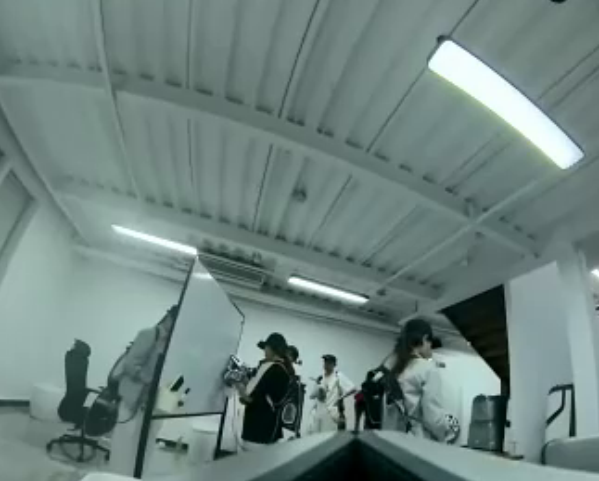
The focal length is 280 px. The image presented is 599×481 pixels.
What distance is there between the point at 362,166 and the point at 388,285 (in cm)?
204.5

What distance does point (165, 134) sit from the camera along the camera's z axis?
2411 millimetres

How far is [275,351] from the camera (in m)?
2.11

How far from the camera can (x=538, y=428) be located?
175.6cm

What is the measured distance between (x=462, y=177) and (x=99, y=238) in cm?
485.5

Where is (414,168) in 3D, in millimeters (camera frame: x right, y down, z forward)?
(903, -608, 2134)

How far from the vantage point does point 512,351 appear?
7.600ft

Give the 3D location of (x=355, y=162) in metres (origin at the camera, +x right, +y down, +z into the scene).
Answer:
(0.396, -0.582, 2.036)

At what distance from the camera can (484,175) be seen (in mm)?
1965

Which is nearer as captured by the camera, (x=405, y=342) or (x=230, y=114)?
(x=405, y=342)

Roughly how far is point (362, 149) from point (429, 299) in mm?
2592

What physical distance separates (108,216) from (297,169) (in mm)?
2769

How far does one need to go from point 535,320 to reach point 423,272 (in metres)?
1.52

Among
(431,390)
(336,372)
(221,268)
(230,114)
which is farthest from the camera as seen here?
(221,268)

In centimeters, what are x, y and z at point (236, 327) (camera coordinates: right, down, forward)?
(-54.4, 71.6, 228.0)

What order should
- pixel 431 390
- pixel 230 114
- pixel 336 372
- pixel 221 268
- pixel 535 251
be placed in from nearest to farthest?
pixel 431 390, pixel 230 114, pixel 535 251, pixel 336 372, pixel 221 268

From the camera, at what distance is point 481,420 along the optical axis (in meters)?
3.00

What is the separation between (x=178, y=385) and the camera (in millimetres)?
1293

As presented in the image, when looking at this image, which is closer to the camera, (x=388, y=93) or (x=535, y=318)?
(x=388, y=93)

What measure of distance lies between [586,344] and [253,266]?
12.760 ft

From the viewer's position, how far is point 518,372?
2170 mm

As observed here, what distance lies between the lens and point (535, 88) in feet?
4.21

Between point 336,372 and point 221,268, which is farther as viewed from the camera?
point 221,268
